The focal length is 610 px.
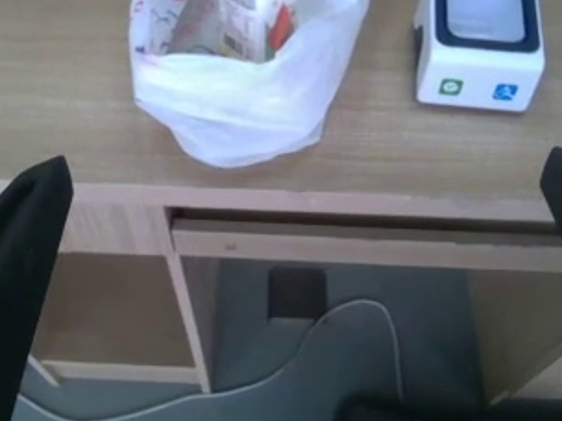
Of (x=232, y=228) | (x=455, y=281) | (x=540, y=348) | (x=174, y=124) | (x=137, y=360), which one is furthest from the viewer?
(x=455, y=281)

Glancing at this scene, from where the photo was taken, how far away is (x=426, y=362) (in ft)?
3.67

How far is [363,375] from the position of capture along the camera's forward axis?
1099mm

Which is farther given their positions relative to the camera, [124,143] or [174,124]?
[124,143]

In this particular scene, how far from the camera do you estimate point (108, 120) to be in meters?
0.50

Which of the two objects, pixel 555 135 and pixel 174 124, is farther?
pixel 555 135

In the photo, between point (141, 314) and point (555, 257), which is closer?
point (555, 257)

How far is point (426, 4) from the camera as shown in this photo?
1.710 feet

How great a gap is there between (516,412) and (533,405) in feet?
0.10

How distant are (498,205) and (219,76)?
0.24 m

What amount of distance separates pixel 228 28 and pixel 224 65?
0.11 m

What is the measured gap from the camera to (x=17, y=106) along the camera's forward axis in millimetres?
507

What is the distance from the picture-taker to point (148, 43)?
438 millimetres

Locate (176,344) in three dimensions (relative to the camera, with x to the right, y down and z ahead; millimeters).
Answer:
(-175, 221, 1007)

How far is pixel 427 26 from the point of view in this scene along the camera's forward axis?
1.683 feet

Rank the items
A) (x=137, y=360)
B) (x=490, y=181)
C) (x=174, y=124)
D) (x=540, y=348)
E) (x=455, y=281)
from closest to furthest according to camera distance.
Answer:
(x=174, y=124)
(x=490, y=181)
(x=540, y=348)
(x=137, y=360)
(x=455, y=281)

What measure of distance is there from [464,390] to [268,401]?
340 mm

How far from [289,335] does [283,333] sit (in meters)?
0.01

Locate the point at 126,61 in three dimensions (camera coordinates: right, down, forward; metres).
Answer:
(-0.139, -0.132, 0.541)

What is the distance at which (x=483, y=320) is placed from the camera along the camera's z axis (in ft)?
3.65

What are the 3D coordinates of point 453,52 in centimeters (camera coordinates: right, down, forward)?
(13.3, -12.3, 49.0)

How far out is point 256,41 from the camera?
509mm

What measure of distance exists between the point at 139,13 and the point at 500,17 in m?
0.29
